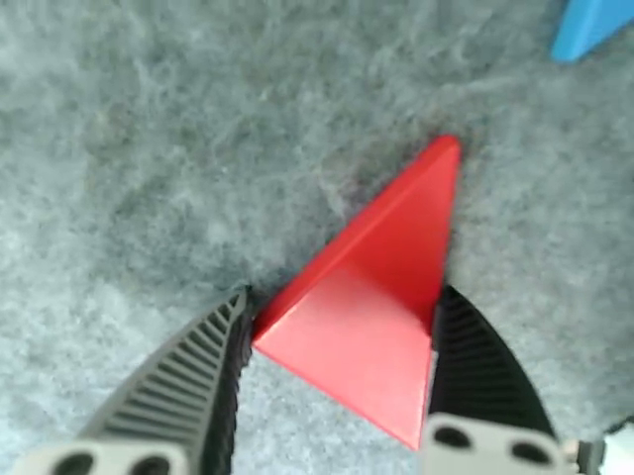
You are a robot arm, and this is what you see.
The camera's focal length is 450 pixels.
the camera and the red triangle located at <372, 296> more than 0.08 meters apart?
Yes.
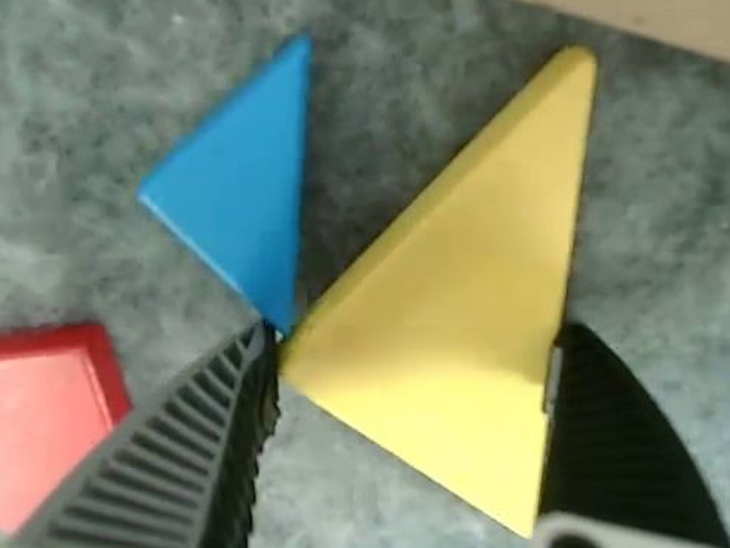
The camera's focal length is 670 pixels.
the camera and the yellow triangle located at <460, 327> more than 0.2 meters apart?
No.
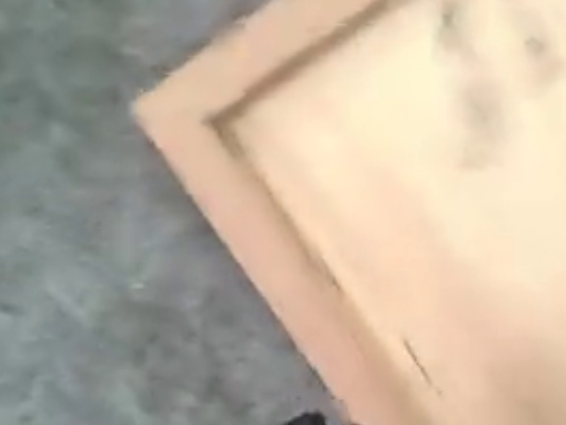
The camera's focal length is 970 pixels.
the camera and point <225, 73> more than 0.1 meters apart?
Yes.
